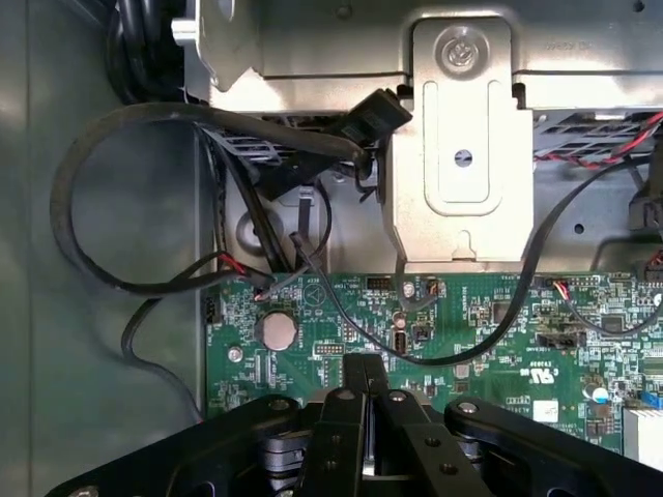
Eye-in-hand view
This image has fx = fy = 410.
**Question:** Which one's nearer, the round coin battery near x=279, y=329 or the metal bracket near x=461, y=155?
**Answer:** That would be the metal bracket.

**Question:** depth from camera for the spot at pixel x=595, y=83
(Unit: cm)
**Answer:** It's about 14.1 cm away.

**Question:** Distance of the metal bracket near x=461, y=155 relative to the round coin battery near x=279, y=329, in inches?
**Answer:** The distance is about 5.1 in.

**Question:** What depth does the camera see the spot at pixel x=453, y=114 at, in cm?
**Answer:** 14.0 cm, roughly.

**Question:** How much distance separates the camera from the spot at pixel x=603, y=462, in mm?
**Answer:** Roughly 77 mm from the viewpoint.

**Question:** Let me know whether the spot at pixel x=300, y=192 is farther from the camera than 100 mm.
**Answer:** Yes

